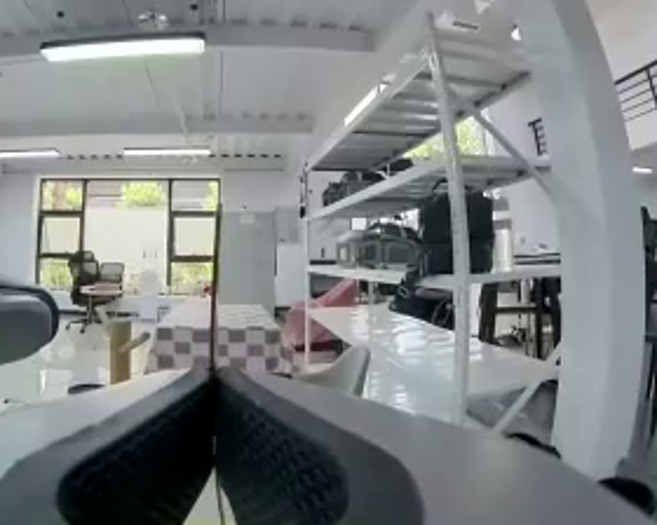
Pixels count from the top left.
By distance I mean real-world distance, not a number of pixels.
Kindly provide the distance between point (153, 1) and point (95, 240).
I'd say 3.68 metres.
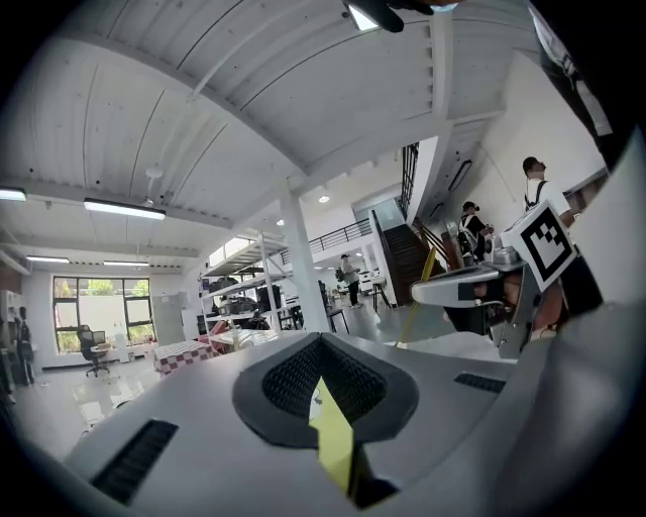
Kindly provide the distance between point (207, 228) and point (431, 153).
I'd say 4.56 metres.
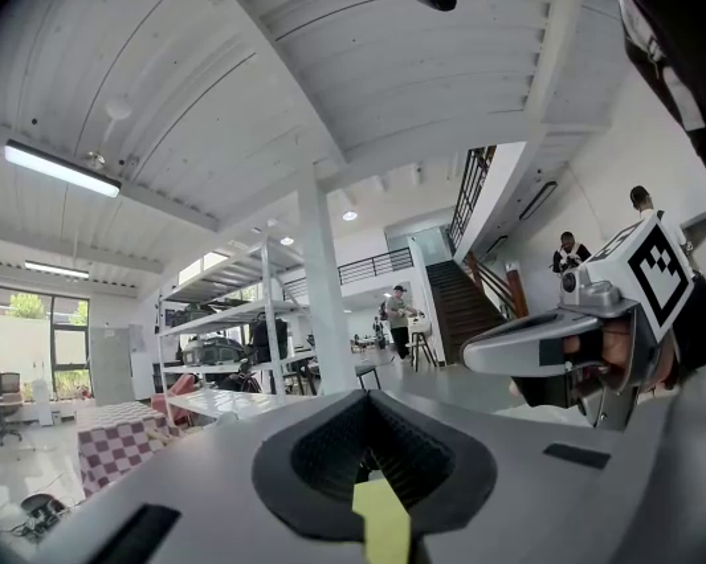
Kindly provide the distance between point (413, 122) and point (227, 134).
I'd say 1.72 metres.
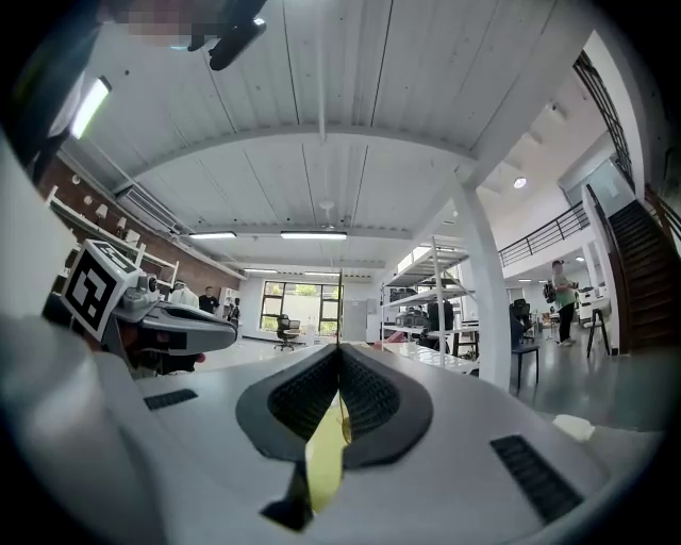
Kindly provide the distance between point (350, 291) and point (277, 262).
I'd say 2.66 metres.
